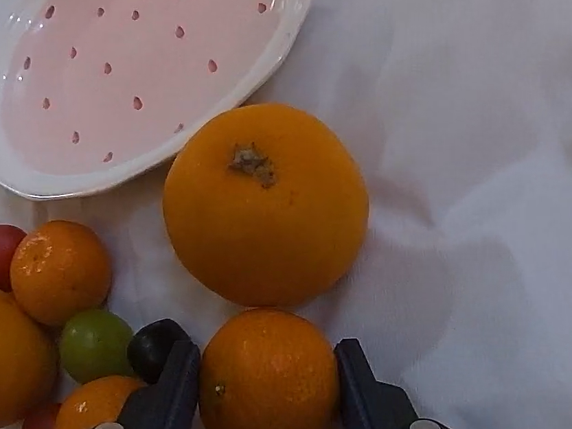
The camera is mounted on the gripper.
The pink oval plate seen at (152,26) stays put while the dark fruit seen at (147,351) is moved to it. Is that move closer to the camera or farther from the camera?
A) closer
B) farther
B) farther
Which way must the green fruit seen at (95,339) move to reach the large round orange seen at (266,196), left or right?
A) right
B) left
A) right
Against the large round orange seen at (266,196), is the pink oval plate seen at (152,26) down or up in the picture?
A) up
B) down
A) up
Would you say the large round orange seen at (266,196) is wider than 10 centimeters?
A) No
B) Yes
A) No
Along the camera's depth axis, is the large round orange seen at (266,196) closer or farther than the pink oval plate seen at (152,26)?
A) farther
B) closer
B) closer
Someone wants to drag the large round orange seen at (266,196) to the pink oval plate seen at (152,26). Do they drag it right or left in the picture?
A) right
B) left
B) left
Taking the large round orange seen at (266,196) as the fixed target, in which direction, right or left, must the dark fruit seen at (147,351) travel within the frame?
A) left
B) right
B) right
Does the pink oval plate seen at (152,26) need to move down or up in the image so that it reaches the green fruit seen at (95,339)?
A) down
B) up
A) down
